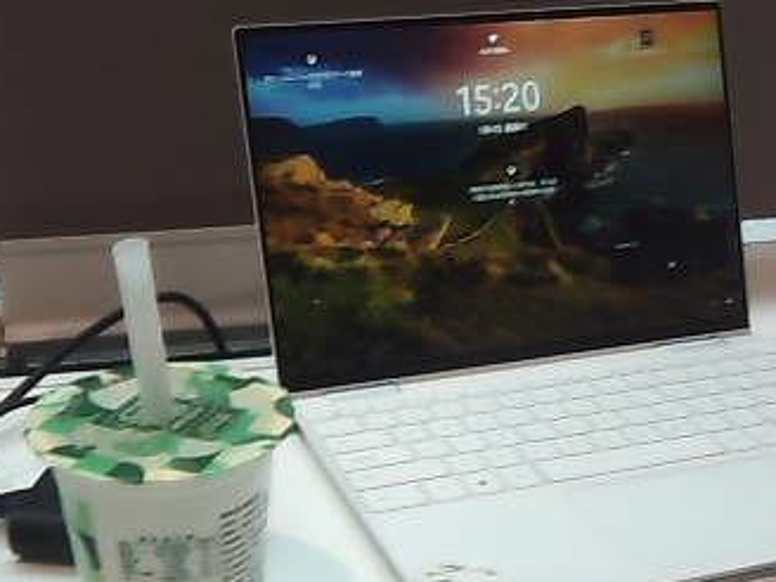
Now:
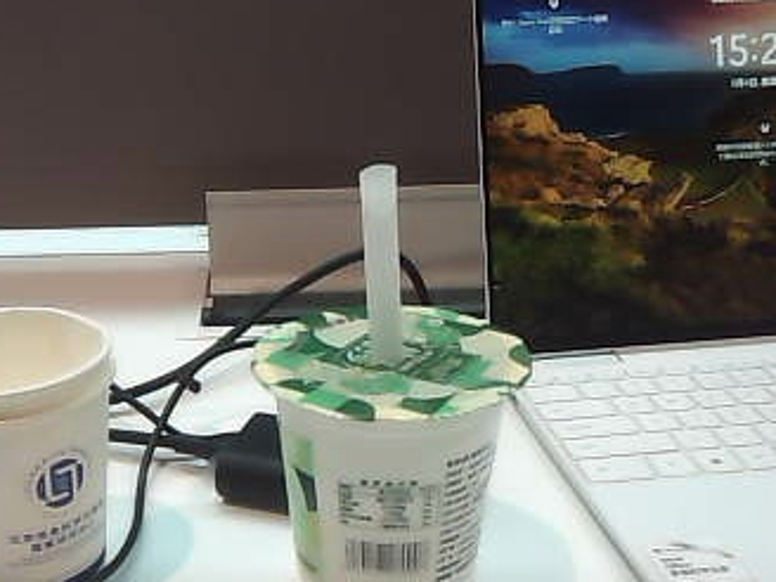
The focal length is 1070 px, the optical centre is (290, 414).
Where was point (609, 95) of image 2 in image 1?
[369, 144]
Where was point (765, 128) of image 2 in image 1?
[511, 171]
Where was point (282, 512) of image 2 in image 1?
[72, 569]
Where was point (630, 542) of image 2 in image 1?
[405, 568]
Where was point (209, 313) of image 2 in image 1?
[4, 363]
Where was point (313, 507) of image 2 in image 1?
[97, 566]
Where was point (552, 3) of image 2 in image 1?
[310, 59]
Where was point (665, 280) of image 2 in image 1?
[434, 313]
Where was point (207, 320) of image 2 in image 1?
[1, 371]
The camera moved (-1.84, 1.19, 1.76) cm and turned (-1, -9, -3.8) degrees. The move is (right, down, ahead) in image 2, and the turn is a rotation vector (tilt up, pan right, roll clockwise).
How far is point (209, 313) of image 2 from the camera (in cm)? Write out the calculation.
Same point in image 1: (4, 363)
Lens distortion: small
With the camera's turn undone = (4, 363) rotated by (1, 9, 3.8) degrees = (182, 333)
Parallax in x = 182 - 209 = -27 px
Pixels from centre = 182 - 290 = -108 px
Depth = (focal length * move right - pixels from centre * move ahead) / parallax = (1070 * (-1.84) - (-108) * 1.76) / (-27) = (-1968.8 - (-190.08)) / (-27) = -1778.72 / (-27) = 65.9 cm
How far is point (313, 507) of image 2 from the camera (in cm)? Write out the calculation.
Same point in image 1: (97, 566)
Lens distortion: small
With the camera's turn undone = (97, 566) rotated by (1, 9, 3.8) degrees = (258, 537)
Parallax in x = 258 - 313 = -55 px
Pixels from centre = 258 - 290 = -32 px
Depth = (focal length * move right - pixels from centre * move ahead) / parallax = (1070 * (-1.84) - (-32) * 1.76) / (-55) = (-1968.8 - (-56.32)) / (-55) = -1912.48 / (-55) = 34.8 cm
